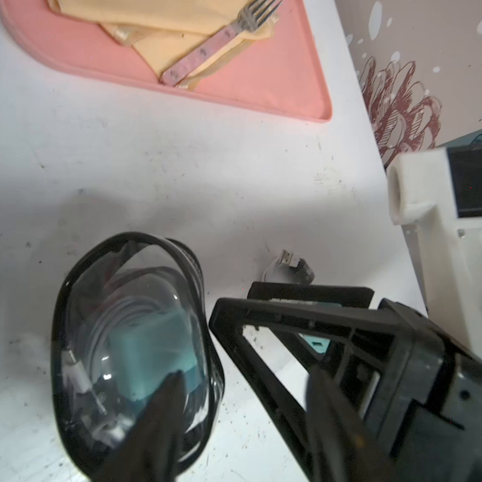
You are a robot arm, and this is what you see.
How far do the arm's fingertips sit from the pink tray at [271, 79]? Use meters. 0.334 meters.
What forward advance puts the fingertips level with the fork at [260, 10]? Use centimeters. 34.9 centimeters.
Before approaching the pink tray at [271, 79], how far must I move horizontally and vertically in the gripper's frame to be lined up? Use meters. Right: 0.032 meters, up: 0.075 meters.
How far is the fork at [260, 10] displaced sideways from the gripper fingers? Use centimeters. Right: 1.8 centimeters.
